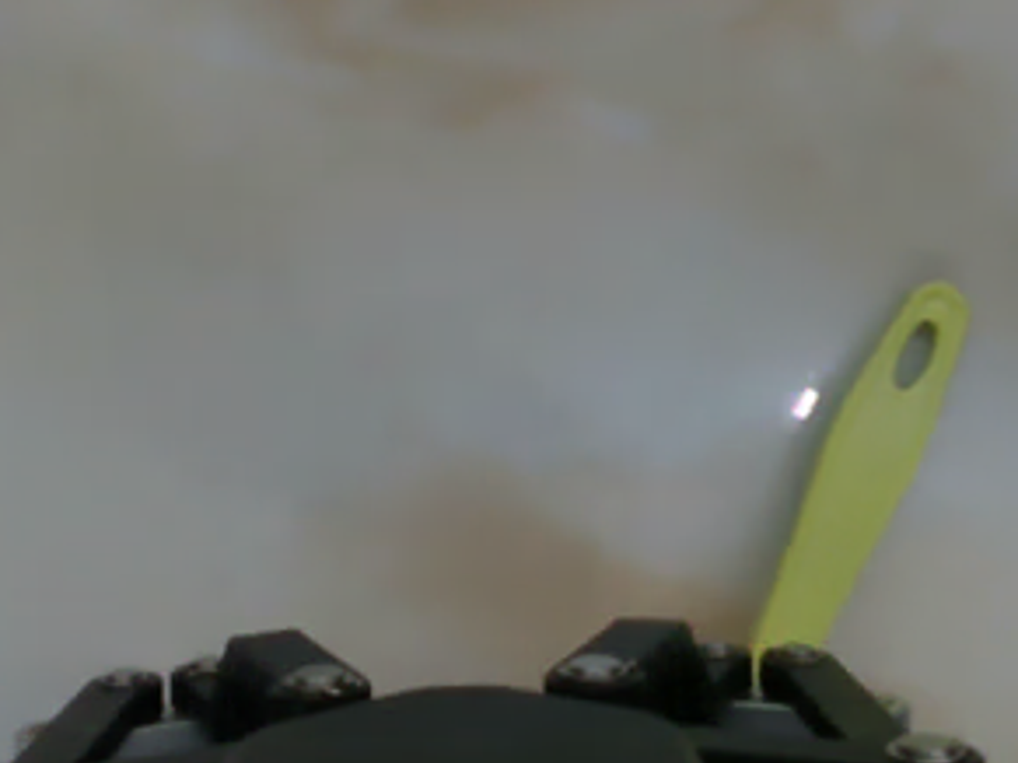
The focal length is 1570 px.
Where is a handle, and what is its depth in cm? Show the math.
Position in the image: (886, 418)
Opposite edges: (818, 456), (903, 490)
Size in the image = sqrt((903 - 818)^2 + (490 - 456)^2) = 92 px
True size: about 1.7 cm
Depth = focal length * true size / size in the image = 1570 * 1.7 / 92 = 29.0 cm
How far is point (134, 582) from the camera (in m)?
0.295
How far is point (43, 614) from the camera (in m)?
0.294
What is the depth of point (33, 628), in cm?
29.5
